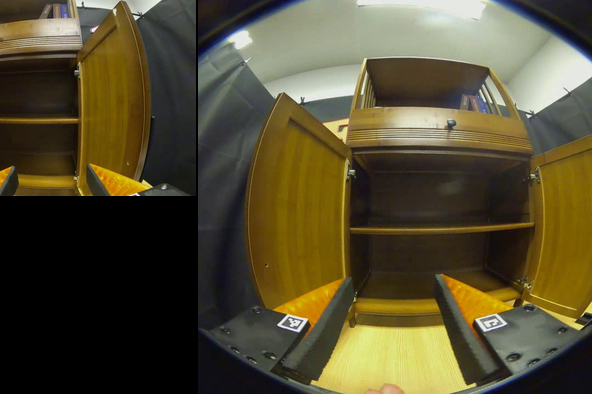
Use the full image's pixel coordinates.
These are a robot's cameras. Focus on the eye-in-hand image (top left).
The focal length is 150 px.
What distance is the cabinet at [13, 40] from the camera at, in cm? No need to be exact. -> 39 cm
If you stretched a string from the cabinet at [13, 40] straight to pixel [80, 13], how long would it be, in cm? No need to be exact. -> 91 cm
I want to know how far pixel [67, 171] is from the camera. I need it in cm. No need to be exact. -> 53 cm
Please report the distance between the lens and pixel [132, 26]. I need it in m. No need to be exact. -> 0.17 m
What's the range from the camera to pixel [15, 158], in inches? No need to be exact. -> 24 in
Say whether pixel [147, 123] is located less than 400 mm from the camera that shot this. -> yep
